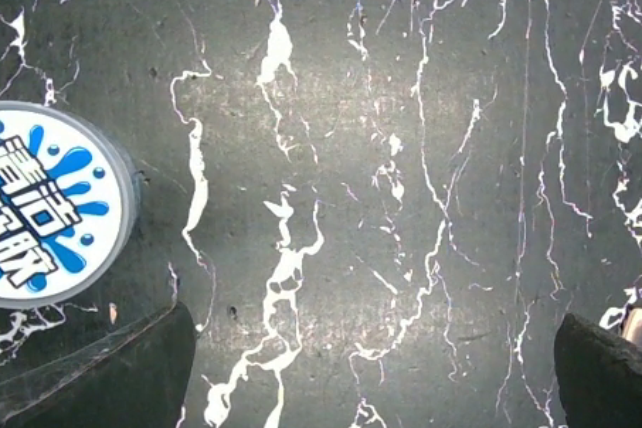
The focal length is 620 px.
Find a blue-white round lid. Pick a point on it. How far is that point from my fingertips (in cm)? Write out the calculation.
Where the fingertips would meet: pixel (369, 321), depth ≈ 14.9 cm
Blue-white round lid: pixel (12, 217), depth ≈ 18.6 cm
Forward = object depth − fingertip depth = 18.6 − 14.9 = 3.7 cm
Right of the fingertips ≈ -11.0 cm
Down from the fingertips ≈ -2.7 cm
Straight-line distance = √(forward² + right² + down²) = √(3.7² + (-11.0)² + (-2.7)²) = 11.9 cm
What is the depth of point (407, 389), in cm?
31.2
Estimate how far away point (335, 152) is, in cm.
28.5
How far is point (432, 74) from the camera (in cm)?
29.4
